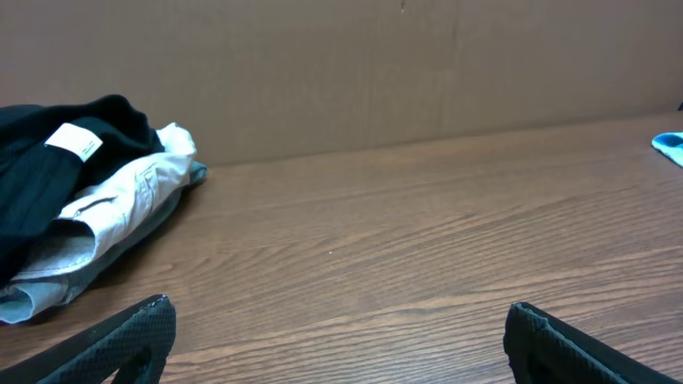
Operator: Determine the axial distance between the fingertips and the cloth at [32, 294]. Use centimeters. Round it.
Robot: 14 centimeters
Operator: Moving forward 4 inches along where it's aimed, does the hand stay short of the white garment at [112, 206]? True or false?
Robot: true
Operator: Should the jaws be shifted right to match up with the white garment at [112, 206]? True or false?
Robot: false
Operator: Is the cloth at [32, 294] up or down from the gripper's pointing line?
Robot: down
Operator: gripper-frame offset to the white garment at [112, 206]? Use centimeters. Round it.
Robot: left by 21 centimeters, then down by 7 centimeters, then forward by 20 centimeters
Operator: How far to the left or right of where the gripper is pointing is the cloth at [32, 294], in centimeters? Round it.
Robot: left by 25 centimeters
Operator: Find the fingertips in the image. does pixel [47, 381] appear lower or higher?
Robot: lower
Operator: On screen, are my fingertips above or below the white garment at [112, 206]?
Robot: below
